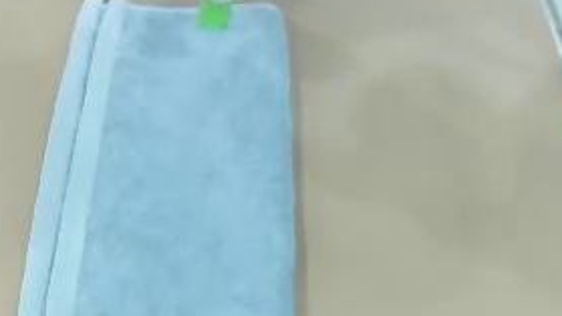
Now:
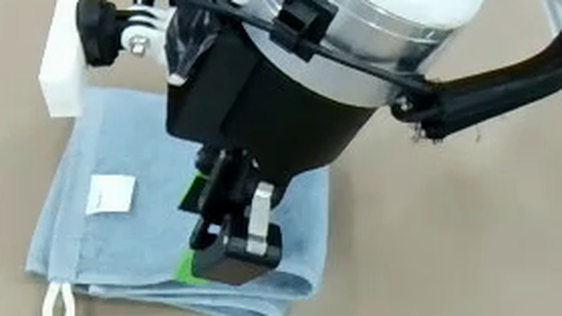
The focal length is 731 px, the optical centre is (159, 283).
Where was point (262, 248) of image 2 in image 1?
moved
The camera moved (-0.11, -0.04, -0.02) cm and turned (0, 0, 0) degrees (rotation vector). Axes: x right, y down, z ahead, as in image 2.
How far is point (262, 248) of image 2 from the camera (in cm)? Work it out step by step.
In image 1: it moved, so can't triangulate
Depth ≈ 34.2 cm
